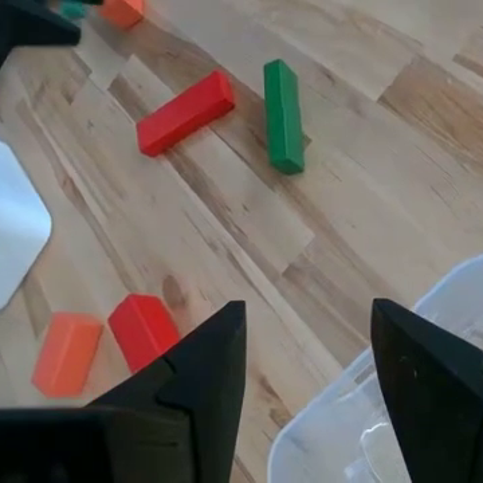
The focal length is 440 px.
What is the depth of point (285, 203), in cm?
30.5
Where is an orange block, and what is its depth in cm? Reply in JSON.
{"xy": [69, 349], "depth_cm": 34.5}
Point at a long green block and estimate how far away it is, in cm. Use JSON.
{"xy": [281, 78], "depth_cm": 29.5}
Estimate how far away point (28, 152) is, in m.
0.483
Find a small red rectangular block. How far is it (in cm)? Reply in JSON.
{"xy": [203, 102], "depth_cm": 33.8}
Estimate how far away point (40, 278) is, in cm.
42.5
